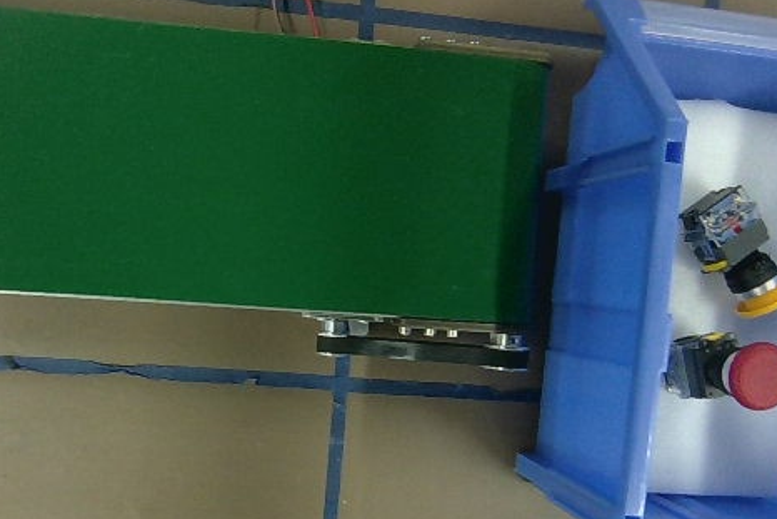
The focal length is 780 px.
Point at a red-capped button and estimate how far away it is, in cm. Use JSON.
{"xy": [762, 371], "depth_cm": 43.4}
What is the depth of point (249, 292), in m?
0.433
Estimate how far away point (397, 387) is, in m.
0.521
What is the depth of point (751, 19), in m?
0.472
